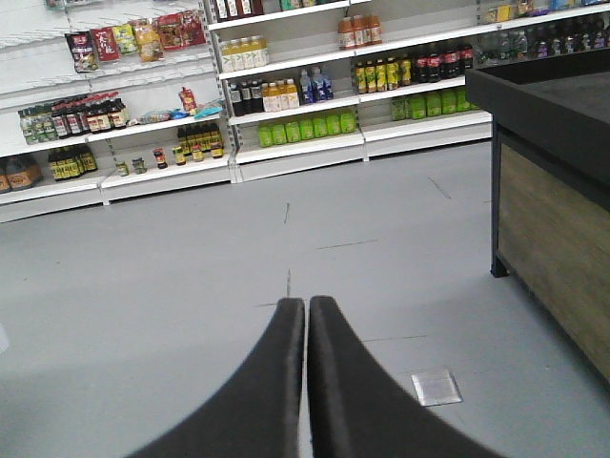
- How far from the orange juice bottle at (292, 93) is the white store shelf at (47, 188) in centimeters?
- 186.0 centimetres
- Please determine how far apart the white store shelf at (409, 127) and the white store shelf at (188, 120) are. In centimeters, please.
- 151.0 centimetres
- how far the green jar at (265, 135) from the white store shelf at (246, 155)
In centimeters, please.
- 19.7 centimetres
